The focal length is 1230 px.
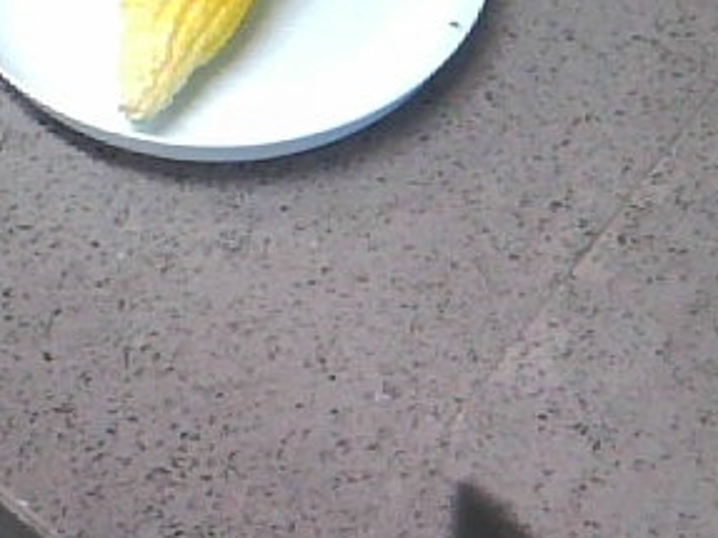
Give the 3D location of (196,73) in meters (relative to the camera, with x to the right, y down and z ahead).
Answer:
(-0.053, -0.063, 0.397)

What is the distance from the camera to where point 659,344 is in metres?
0.363

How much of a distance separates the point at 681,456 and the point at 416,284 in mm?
88

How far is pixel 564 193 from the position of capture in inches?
15.32

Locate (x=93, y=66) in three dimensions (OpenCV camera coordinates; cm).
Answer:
(-8.6, -6.6, 39.6)

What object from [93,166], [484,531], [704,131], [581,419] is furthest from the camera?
[704,131]

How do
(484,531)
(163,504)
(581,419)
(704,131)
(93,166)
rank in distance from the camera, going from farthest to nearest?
(704,131)
(93,166)
(581,419)
(163,504)
(484,531)

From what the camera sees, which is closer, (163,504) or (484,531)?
(484,531)

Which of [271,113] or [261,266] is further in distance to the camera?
[271,113]

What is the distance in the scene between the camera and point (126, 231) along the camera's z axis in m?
0.368

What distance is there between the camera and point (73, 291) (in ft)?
1.165

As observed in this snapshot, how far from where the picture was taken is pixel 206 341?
13.78 inches

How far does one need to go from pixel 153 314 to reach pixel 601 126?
15.8 centimetres

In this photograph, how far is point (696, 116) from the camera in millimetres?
411

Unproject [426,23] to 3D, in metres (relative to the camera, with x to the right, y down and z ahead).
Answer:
(0.022, -0.081, 0.412)

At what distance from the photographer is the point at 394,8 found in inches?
16.52

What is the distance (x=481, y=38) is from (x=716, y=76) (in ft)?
0.256

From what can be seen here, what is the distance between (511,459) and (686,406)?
2.11 inches

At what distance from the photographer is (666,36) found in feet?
1.407

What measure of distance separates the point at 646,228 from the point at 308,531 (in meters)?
0.144

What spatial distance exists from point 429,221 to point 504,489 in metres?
0.088

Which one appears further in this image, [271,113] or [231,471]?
[271,113]

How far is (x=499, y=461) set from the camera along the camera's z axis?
1.111ft
